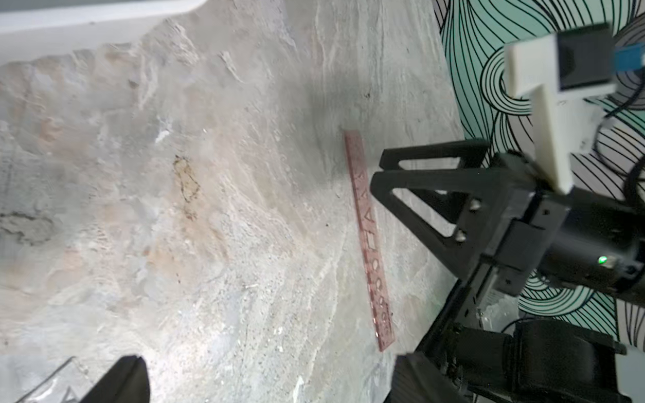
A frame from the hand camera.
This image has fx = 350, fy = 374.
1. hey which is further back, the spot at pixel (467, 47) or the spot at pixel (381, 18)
the spot at pixel (467, 47)
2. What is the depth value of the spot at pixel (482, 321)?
approx. 572 millimetres
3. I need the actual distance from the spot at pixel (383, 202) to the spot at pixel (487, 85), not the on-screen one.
approx. 486 millimetres
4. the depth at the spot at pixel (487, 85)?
approx. 635 millimetres
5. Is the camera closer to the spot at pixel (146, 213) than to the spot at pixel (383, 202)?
yes
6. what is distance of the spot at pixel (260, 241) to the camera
approx. 258 millimetres
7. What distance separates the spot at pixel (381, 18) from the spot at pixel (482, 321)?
approx. 434 millimetres
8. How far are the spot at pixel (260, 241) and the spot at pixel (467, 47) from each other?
approx. 551 millimetres
